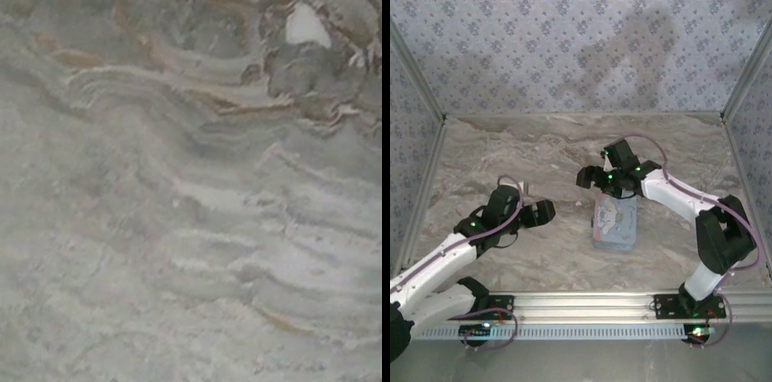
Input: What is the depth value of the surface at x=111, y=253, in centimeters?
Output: 22.2
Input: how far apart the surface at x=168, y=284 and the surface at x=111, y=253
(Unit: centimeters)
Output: 2.2
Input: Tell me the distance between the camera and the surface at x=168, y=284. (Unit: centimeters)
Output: 23.0
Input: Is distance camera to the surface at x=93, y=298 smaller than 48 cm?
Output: yep
